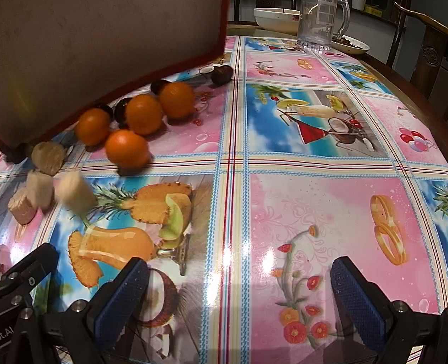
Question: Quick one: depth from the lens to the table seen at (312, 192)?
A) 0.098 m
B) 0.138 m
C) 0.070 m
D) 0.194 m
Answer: B

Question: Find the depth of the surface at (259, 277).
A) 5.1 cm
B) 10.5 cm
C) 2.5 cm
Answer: B

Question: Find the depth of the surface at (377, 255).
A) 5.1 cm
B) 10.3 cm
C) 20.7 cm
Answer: B

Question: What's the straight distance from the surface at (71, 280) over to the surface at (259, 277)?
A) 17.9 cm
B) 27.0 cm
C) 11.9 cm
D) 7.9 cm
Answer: C

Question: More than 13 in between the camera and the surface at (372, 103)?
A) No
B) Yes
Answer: A

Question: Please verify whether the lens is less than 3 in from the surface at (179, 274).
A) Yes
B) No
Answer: B

